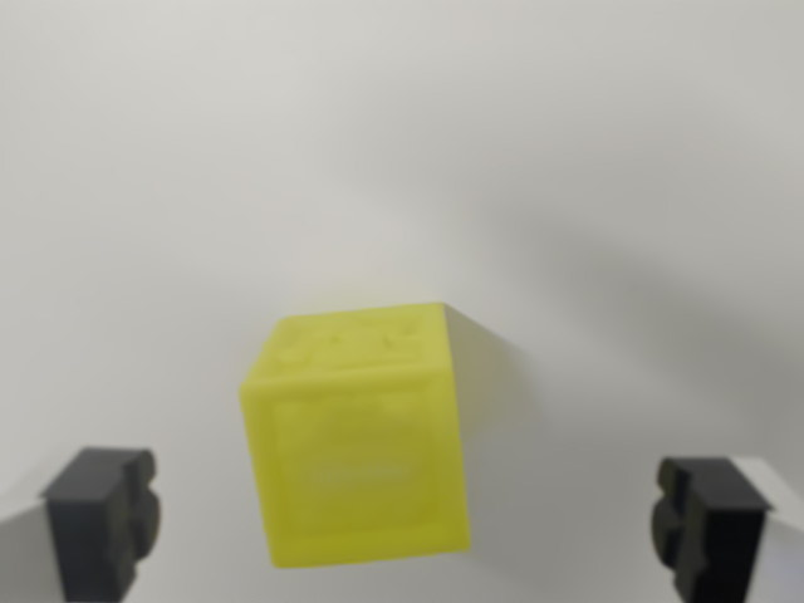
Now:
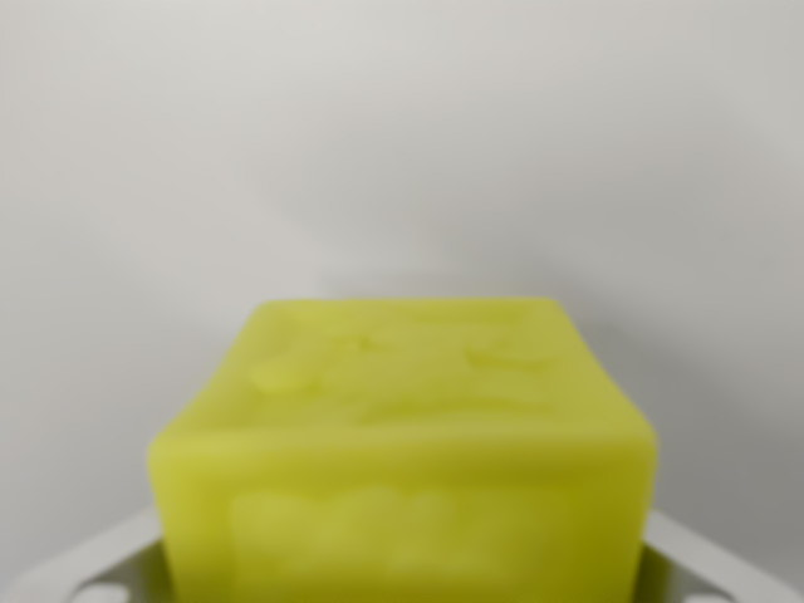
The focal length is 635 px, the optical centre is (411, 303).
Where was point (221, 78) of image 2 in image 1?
[211, 203]
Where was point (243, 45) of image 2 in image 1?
[223, 179]
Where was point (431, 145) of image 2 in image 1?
[367, 232]
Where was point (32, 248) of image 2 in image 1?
[88, 335]
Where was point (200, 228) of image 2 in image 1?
[207, 308]
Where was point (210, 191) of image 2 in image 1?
[211, 282]
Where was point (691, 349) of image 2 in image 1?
[583, 359]
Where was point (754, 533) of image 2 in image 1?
[657, 493]
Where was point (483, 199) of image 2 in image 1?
[410, 266]
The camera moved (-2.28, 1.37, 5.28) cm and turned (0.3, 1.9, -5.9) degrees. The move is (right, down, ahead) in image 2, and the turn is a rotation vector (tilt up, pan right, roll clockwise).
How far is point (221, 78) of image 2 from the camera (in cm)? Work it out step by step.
In image 1: (211, 203)
Lens distortion: small
Without the rotation = (211, 203) rotated by (-0.3, -1.9, 5.9) degrees = (199, 184)
Shift in y = 184 − 78 = 106 px
Pixels from centre = 184 − 303 = -119 px
Depth = (focal length × move down − pixels from centre × move ahead) ÷ shift = (635 × 1.37 − (-119) × 5.28) ÷ 106 = (869.95 − (-628.32)) ÷ 106 = 1498.27 ÷ 106 = 14.1 cm
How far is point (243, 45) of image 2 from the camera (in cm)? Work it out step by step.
In image 1: (223, 179)
Lens distortion: small
Without the rotation = (223, 179) rotated by (-0.3, -1.9, 5.9) degrees = (214, 161)
Shift in y = 161 − 45 = 116 px
Pixels from centre = 161 − 303 = -142 px
Depth = (focal length × move down − pixels from centre × move ahead) ÷ shift = (635 × 1.37 − (-142) × 5.28) ÷ 116 = (869.95 − (-749.76)) ÷ 116 = 1619.71 ÷ 116 = 14.0 cm
